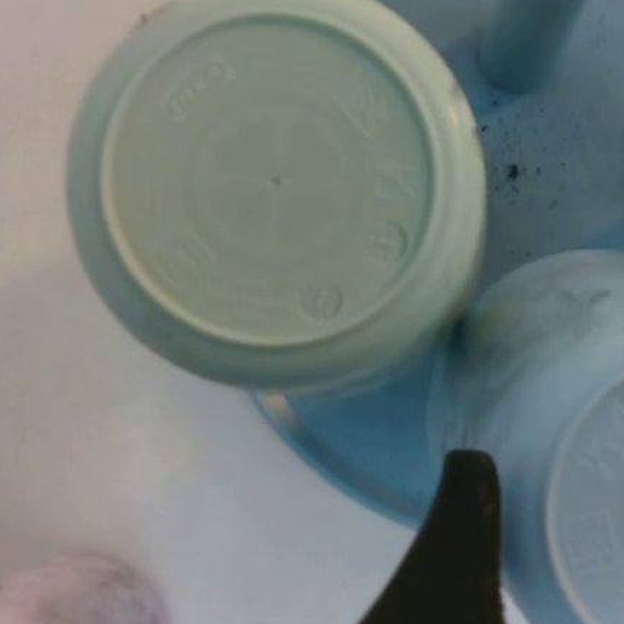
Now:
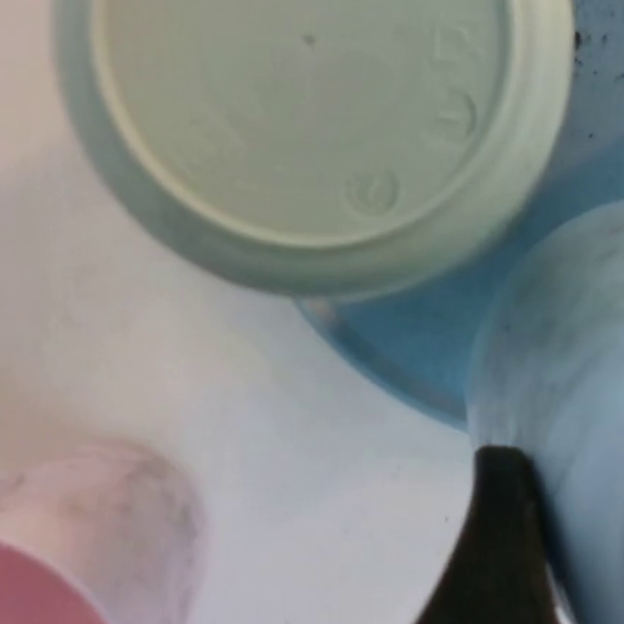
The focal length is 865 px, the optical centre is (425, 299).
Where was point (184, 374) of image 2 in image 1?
[153, 482]
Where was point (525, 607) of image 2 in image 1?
on the gripper
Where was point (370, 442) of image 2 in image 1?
[331, 544]
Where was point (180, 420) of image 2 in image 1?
[148, 527]
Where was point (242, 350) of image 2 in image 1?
[209, 457]
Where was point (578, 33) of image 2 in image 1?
[515, 167]
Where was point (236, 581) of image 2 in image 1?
out of view
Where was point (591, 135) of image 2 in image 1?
[530, 255]
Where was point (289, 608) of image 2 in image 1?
out of view
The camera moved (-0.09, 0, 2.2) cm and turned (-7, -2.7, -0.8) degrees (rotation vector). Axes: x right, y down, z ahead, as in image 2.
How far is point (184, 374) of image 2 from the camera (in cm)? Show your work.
Match in image 1: (153, 482)
Lens distortion: small
Without the rotation = (153, 482) rotated by (7, 2.7, 0.8) degrees = (200, 369)
Disparity in x = 200 − 184 = 16 px
Pixels from centre = 200 − 425 = -225 px
Depth = (focal length × move right − pixels from centre × move ahead) ÷ disparity = (865 × (-0.09) − (-225) × 2.2) ÷ 16 = (-77.85 − (-495)) ÷ 16 = 417.15 ÷ 16 = 26.1 cm
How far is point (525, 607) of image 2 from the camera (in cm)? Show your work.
Match in image 1: it moves with the camera, so can't triangulate
Depth ≈ 7.6 cm
